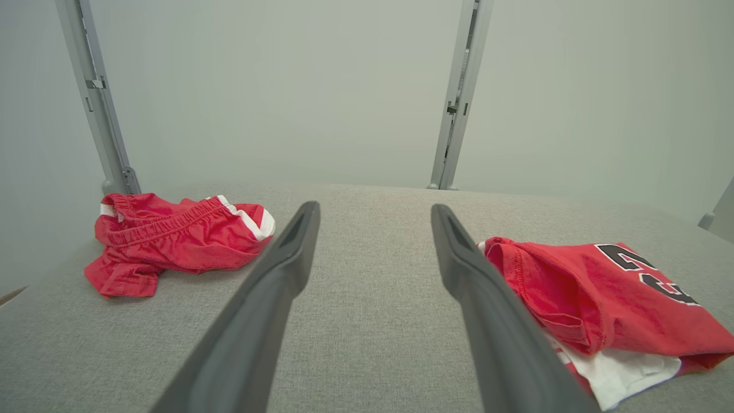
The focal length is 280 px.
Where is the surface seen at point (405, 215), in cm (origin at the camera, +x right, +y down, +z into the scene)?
(6.1, 2.9, 43.6)

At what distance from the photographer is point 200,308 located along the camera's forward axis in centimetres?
26.1

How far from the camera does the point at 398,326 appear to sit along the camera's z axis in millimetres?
260

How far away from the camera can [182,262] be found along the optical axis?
0.905 feet

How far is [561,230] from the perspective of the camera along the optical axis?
16.98 inches

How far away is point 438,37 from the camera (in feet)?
2.428

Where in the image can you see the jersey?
[602,292]

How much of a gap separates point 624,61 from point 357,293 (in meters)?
0.985

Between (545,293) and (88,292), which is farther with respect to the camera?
(88,292)

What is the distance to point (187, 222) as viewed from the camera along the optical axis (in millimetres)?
295

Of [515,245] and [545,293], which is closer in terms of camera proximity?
[545,293]

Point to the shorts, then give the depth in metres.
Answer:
(171, 240), 0.283 metres

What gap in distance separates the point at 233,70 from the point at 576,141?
1.038m

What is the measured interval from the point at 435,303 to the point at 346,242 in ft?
0.435

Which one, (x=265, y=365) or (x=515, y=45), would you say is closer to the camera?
(x=265, y=365)

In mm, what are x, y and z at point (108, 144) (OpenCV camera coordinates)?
(-776, -157, 811)

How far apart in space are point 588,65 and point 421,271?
0.838 metres

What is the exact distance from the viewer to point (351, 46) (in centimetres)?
74.8

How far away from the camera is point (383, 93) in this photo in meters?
0.802
